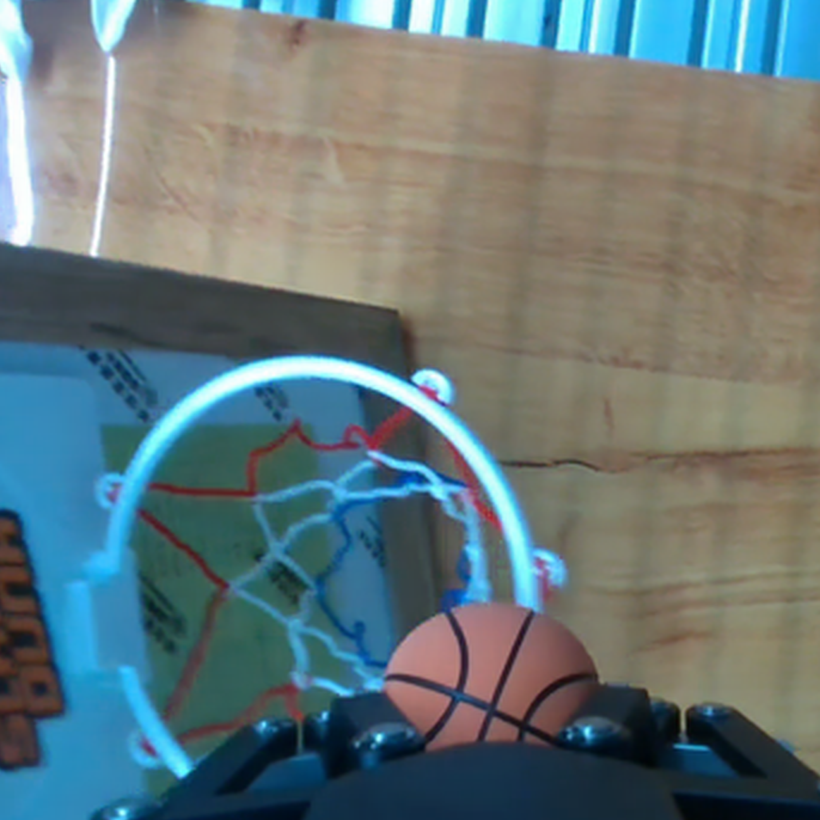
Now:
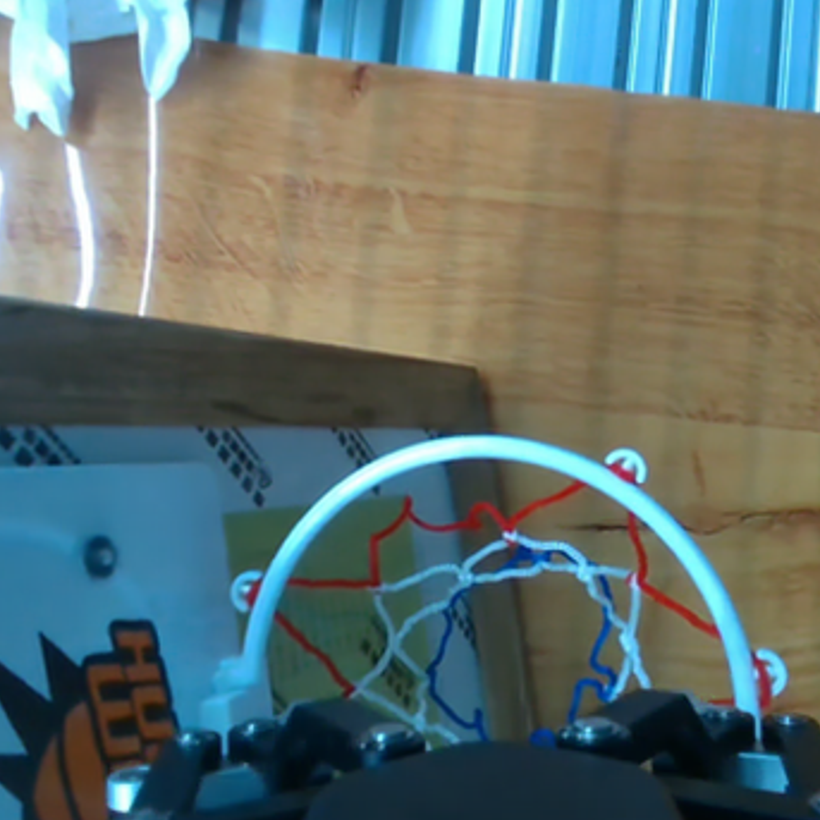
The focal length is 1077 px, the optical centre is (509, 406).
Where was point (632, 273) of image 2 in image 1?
[552, 225]
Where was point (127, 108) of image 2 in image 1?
[81, 59]
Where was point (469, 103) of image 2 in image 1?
[401, 58]
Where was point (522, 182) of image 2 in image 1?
[450, 136]
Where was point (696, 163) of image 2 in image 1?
[618, 120]
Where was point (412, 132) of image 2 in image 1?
[347, 86]
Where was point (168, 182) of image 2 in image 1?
[117, 130]
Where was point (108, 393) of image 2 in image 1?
out of view
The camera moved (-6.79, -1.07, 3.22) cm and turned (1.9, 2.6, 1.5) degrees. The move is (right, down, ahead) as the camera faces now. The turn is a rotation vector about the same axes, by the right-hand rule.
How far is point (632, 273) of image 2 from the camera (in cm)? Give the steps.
Match in image 1: (552, 225)
Lens distortion: small
Without the rotation = (552, 225) rotated by (-1.9, -2.6, -1.5) degrees = (499, 261)
Parallax in x = 499 - 632 = -133 px
Pixels from centre = 499 - 509 = -10 px
Depth = (focal length · move right - pixels from centre · move ahead) / parallax = (1077 · (-6.79) - (-10) · 3.22) / (-133) = (-7312.83 - (-32.2)) / (-133) = -7280.63 / (-133) = 54.7 cm
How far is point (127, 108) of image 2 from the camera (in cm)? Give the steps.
Match in image 1: (81, 59)
Lens distortion: small
Without the rotation = (81, 59) rotated by (-1.9, -2.6, -1.5) degrees = (19, 104)
Parallax in x = 19 - 127 = -108 px
Pixels from centre = 19 - 509 = -490 px
Depth = (focal length · move right - pixels from centre · move ahead) / parallax = (1077 · (-6.79) - (-490) · 3.22) / (-108) = (-7312.83 - (-1577.8)) / (-108) = -5735.03 / (-108) = 53.1 cm
